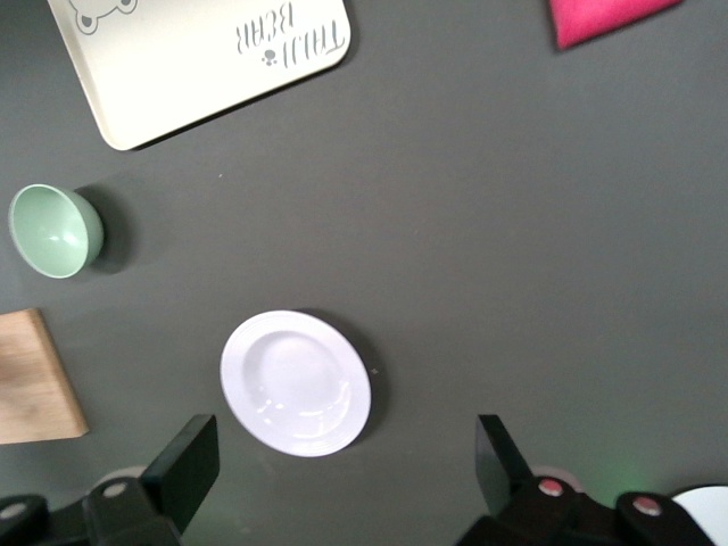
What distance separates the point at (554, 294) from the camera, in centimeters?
The camera is 51.5 cm from the point at (554, 294).

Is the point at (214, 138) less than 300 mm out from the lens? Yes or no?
no

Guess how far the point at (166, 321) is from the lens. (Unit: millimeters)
It's about 675 mm away.

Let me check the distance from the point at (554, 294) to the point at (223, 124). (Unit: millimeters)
About 464 mm apart.

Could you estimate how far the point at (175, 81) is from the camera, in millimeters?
About 565 mm.

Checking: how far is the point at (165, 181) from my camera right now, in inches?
Its depth is about 24.1 in.

